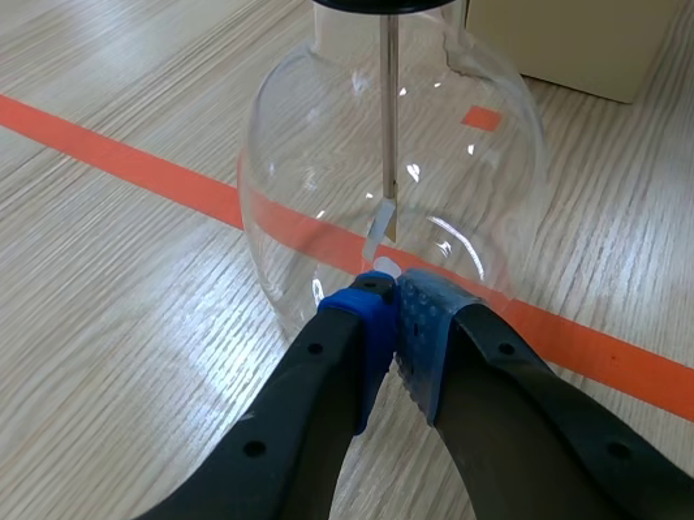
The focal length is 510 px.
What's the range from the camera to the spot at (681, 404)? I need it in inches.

Roughly 6.4 in from the viewpoint.

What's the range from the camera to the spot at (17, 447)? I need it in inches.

Roughly 6.6 in from the viewpoint.

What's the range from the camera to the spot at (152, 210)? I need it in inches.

Roughly 9.2 in from the viewpoint.

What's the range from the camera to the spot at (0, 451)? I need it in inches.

Roughly 6.5 in from the viewpoint.

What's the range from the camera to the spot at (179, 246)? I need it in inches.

Roughly 8.6 in from the viewpoint.

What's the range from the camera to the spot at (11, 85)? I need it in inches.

Roughly 12.1 in from the viewpoint.

